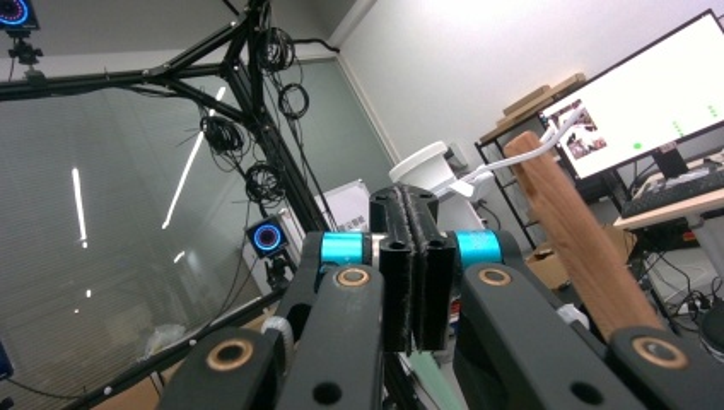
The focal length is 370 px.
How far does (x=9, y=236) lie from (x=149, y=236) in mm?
715

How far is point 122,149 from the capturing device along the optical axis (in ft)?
8.57

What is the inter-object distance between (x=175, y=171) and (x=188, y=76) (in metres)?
1.41

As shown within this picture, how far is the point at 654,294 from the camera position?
1432 millimetres

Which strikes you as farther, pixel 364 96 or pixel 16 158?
pixel 364 96

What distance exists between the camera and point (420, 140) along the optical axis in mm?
3518

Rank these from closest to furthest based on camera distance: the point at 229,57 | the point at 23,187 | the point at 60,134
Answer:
the point at 229,57 → the point at 23,187 → the point at 60,134

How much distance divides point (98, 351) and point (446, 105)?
3.06 metres

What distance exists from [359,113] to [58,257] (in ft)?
8.78

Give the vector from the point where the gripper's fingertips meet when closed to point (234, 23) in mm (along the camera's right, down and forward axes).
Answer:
(-499, -701, 1304)

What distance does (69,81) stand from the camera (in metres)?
1.32

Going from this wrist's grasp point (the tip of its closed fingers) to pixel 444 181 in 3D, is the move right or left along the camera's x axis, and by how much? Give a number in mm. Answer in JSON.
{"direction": "right", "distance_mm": 23}

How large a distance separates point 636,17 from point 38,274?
3.85 metres

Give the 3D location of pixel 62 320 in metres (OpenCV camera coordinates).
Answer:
(-1.760, 0.680, 2.161)

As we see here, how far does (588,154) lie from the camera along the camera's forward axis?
1506 millimetres

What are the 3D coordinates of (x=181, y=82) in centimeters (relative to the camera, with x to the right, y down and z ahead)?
(-73.4, -49.3, 150.2)

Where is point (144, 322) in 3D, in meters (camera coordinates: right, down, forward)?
(-1.385, 0.747, 2.341)

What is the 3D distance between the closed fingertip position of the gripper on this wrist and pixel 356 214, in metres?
2.40

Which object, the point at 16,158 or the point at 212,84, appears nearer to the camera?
the point at 212,84

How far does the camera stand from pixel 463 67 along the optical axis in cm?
302.8

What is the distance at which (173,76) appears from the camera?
1486mm

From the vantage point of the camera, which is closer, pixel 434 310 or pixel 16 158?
pixel 434 310

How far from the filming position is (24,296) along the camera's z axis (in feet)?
6.98

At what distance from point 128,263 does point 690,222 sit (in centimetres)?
299.1

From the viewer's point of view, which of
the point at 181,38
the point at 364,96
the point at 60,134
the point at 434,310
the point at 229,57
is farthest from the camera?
the point at 364,96

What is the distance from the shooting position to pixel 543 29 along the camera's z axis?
2537 mm

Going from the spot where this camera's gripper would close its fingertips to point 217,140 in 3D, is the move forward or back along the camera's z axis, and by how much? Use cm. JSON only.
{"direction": "forward", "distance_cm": 143.5}
